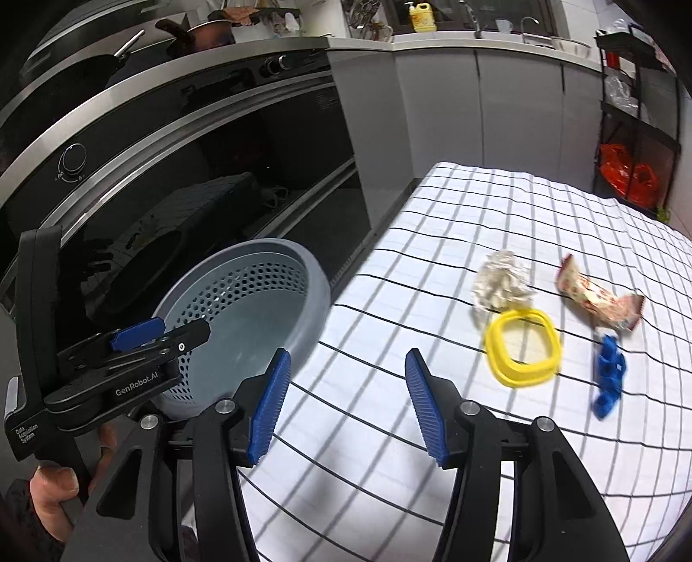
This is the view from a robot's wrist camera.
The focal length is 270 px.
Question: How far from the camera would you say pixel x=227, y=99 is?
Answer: 0.358 m.

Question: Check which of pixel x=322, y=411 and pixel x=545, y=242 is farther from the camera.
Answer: Pixel x=545, y=242.

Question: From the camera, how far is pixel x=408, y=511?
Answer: 0.131 m.

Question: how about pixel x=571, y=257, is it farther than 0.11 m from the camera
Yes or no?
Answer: Yes.

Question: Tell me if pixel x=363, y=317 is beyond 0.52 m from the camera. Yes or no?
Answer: No.

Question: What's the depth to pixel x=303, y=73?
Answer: 0.479 m.

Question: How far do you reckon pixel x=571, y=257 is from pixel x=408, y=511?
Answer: 0.261 m.

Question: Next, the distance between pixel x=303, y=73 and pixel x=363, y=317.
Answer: 0.622 m.

